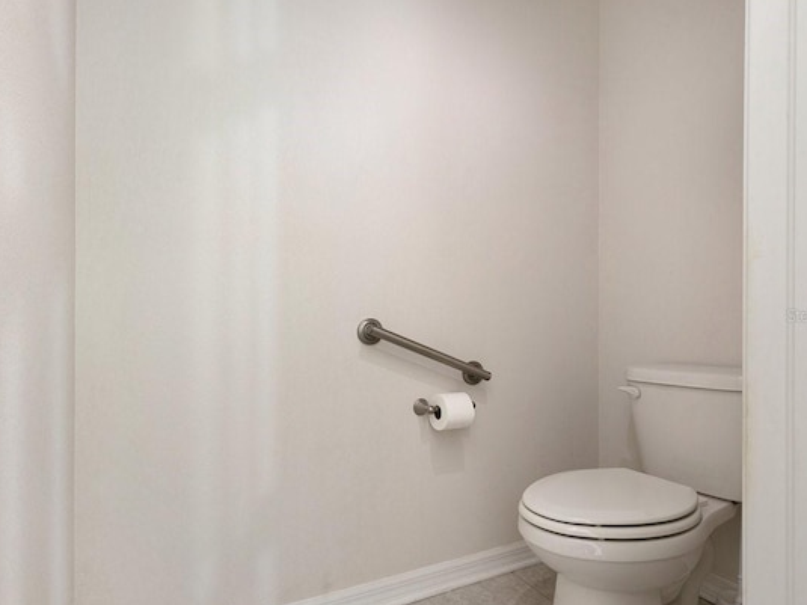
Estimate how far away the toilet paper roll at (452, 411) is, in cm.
150.8
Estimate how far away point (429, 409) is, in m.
1.55
